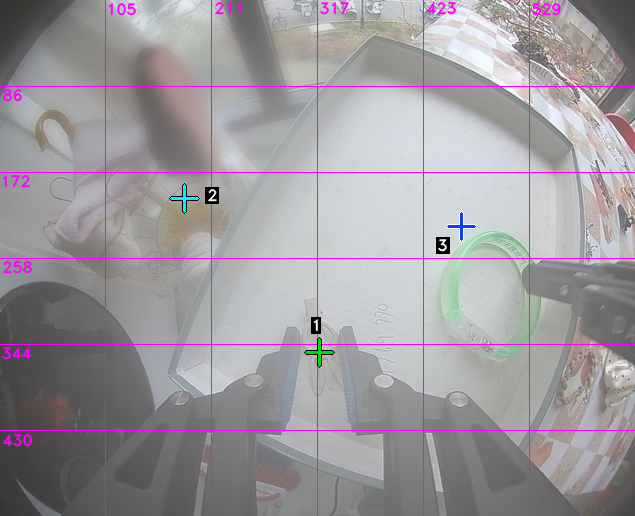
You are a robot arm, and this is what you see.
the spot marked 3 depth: 5 inches
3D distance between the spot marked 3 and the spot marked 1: 5 inches
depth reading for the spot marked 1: 5 inches
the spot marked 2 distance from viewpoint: 27 inches
